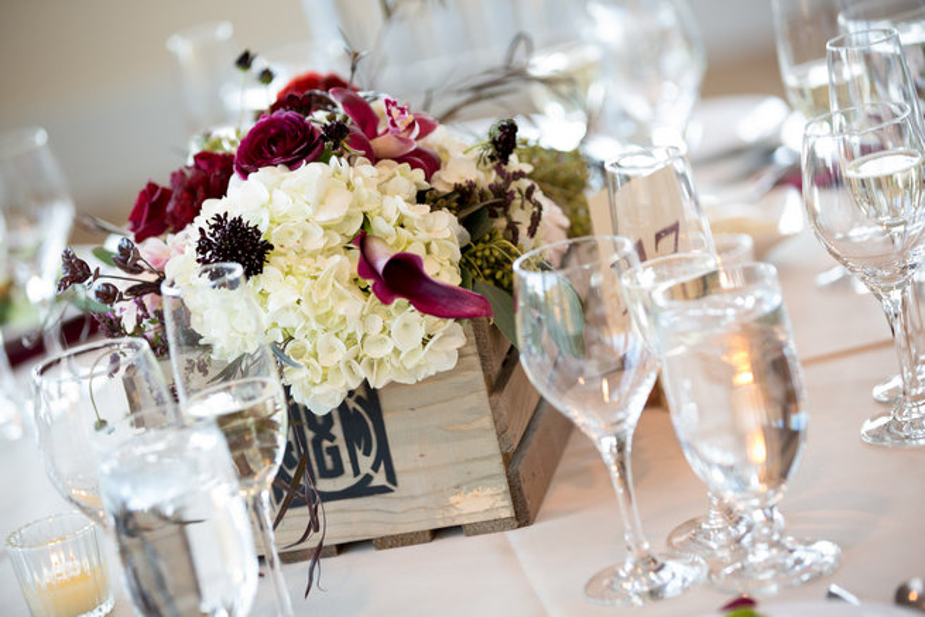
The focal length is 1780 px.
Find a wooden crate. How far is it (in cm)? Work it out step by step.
Location: (431, 455)
Edge pixels: (276, 531), (550, 407)
Apparent size = sqrt((550 - 276)**2 + (531 - 407)**2) = 301 px
Actual size ~ 17.5 cm
Depth = focal length * actual size / apparent size = 1780 * 17.5 / 301 = 103.5 cm
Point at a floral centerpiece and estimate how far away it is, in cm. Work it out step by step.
Location: (342, 235)
Edge pixels: (67, 268), (583, 209)
Apparent size = sqrt((583 - 67)**2 + (268 - 209)**2) = 519 px
Actual size ~ 29.2 cm
Depth = focal length * actual size / apparent size = 1780 * 29.2 / 519 = 100.1 cm
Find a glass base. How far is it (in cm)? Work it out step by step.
Location: (777, 568)
Edge pixels: (711, 583), (840, 552)
Apparent size = sqrt((840 - 711)**2 + (583 - 552)**2) = 133 px
Actual size ~ 6.6 cm
Depth = focal length * actual size / apparent size = 1780 * 6.6 / 133 = 88.3 cm
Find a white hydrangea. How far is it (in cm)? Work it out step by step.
Location: (329, 276)
Edge pixels: (228, 194), (451, 366)
Apparent size = sqrt((451 - 228)**2 + (366 - 194)**2) = 282 px
Actual size ~ 15.6 cm
Depth = focal length * actual size / apparent size = 1780 * 15.6 / 282 = 98.5 cm
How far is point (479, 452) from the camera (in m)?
1.025
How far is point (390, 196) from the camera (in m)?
0.989
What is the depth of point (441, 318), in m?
0.984
